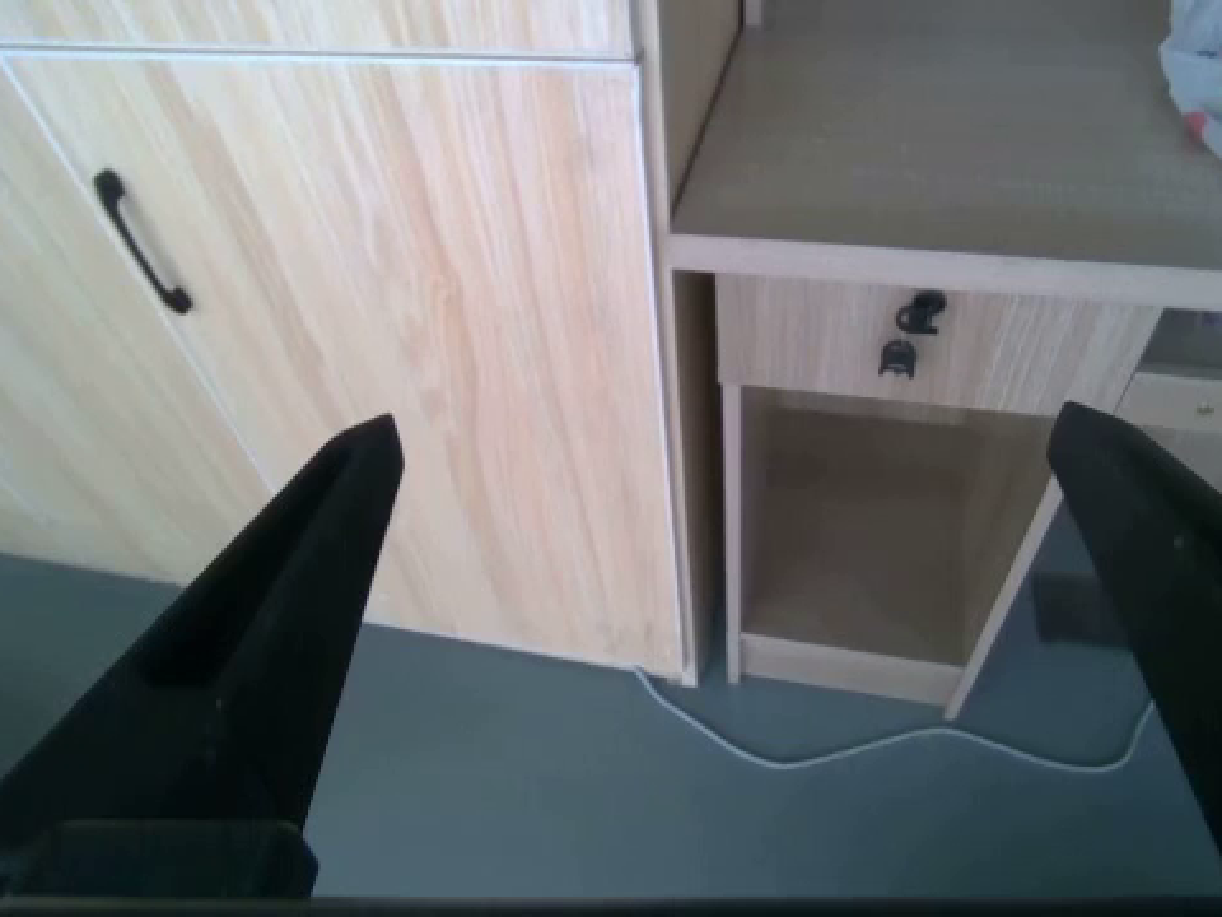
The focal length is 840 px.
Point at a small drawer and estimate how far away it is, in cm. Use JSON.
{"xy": [1019, 355], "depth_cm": 55.5}
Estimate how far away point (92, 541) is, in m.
1.012
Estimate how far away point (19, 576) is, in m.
1.096
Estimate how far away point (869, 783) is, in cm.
95.0
